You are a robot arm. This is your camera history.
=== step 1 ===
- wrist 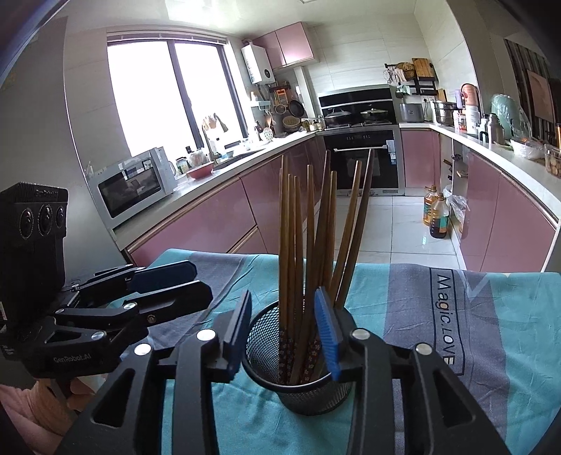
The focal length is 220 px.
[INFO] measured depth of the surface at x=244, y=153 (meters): 1.72
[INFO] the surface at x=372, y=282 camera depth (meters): 0.28
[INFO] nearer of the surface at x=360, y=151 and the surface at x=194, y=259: surface at x=194, y=259
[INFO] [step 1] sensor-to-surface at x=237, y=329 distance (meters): 0.09
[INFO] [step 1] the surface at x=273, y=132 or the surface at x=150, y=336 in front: surface at x=150, y=336
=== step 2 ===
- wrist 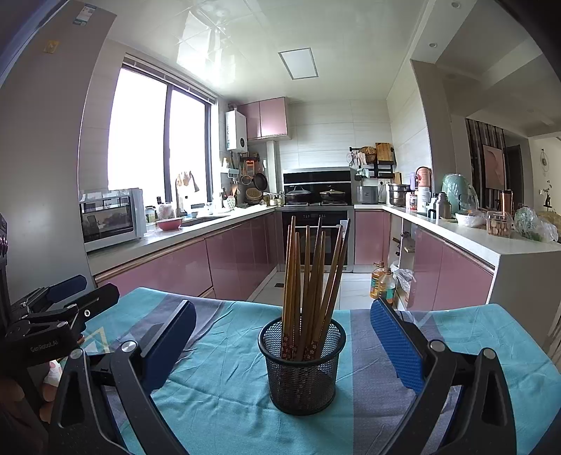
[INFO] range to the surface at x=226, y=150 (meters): 2.41
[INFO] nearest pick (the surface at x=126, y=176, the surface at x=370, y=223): surface at x=126, y=176
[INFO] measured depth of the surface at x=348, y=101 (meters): 2.42
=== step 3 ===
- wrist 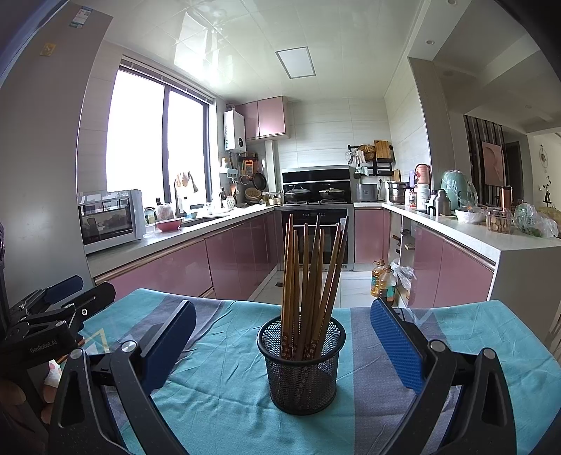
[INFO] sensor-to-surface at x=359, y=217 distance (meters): 2.24
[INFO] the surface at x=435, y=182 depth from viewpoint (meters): 1.38
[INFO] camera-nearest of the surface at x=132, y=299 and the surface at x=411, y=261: surface at x=132, y=299
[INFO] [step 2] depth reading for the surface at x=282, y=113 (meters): 2.45
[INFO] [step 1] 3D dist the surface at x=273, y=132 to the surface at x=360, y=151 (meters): 1.01
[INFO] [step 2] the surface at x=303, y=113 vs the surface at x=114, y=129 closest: surface at x=114, y=129
